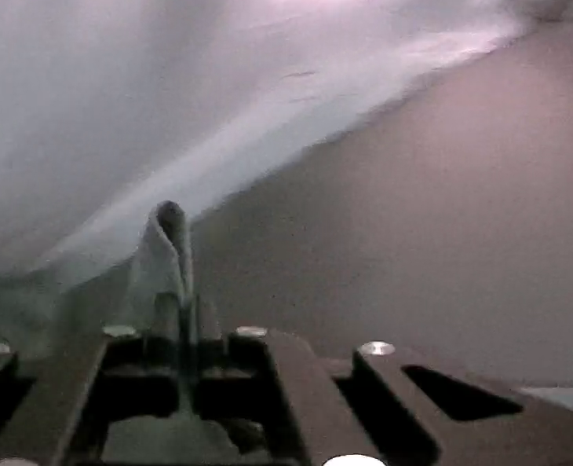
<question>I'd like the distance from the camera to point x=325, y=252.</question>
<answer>around 41.8cm</answer>
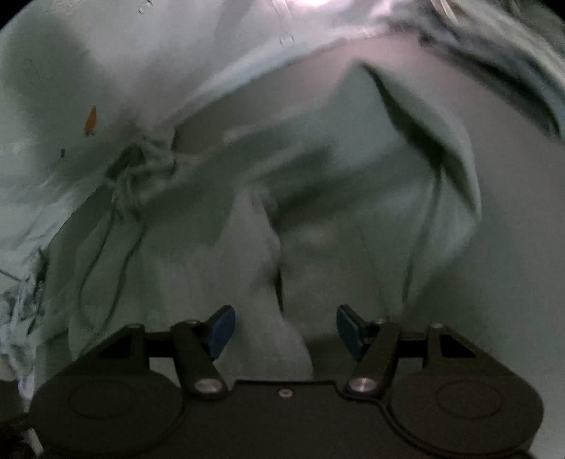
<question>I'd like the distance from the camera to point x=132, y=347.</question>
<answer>around 6.8cm</answer>
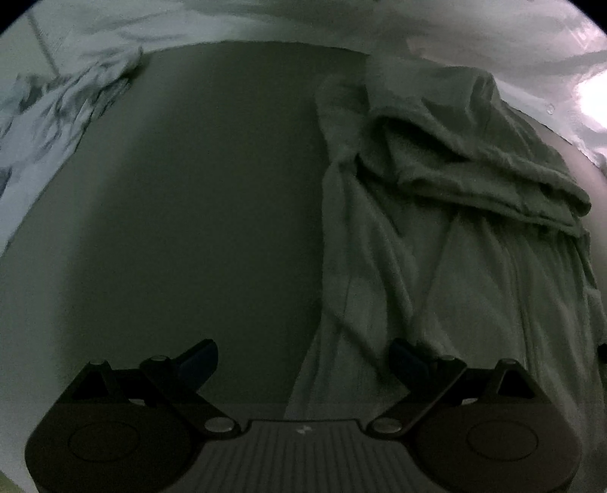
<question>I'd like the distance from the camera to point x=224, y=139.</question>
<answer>around 29.7cm</answer>
